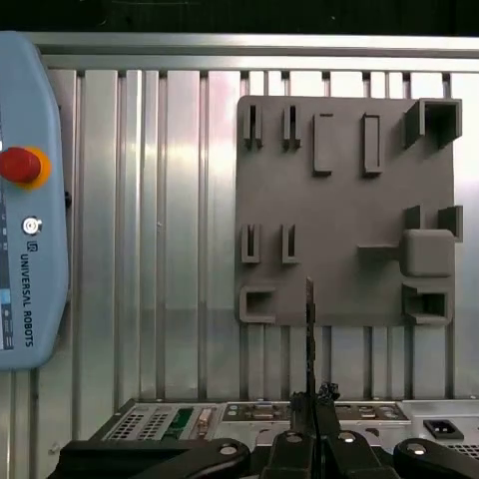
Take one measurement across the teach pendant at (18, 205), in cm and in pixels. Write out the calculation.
True span ≈ 28.8 cm
Opposite edges: (18, 35), (18, 368)
Span in the image = 368 - 35 = 333 px
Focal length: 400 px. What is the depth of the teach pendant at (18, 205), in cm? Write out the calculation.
Depth = focal length * true span / span in the image = 400 * 28.8 / 333 = 34.6 cm
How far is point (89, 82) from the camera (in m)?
0.376
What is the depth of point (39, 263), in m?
0.335
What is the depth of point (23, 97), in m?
0.338
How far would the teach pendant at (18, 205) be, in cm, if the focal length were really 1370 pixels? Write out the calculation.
Depth = focal length * true span / span in the image = 1370 * 28.8 / 333 = 118.5 cm
